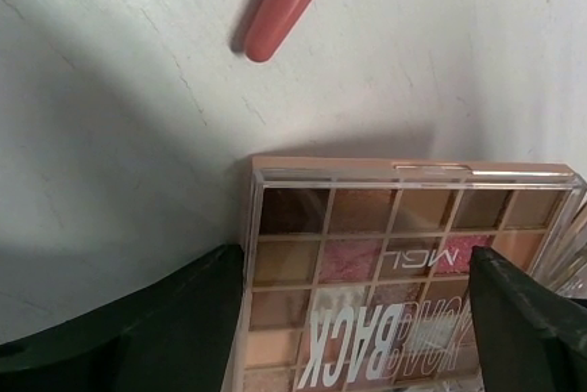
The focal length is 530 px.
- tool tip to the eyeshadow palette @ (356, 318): 33 mm
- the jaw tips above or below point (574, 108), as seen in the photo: below
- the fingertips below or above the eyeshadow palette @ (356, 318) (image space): above
